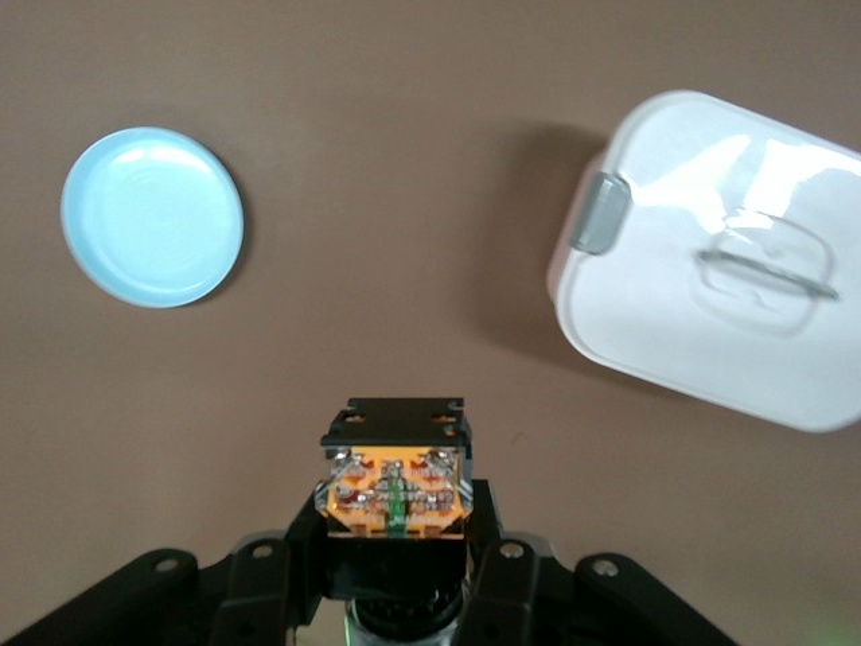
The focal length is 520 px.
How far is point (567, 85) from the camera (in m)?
0.56
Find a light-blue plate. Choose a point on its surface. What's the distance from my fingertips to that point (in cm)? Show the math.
Where the fingertips would meet: at (401, 525), depth ≈ 16.4 cm
Light-blue plate: at (151, 209), depth ≈ 56.0 cm
Forward = object depth − fingertip depth = 56.0 − 16.4 = 39.6 cm
Right of the fingertips ≈ -29.6 cm
Down from the fingertips ≈ -19.1 cm
Total distance = √(forward² + right² + down²) = √(39.6² + (-29.6)² + (-19.1)²) = 53.0 cm
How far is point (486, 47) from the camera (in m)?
0.54
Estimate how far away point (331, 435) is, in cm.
12.8
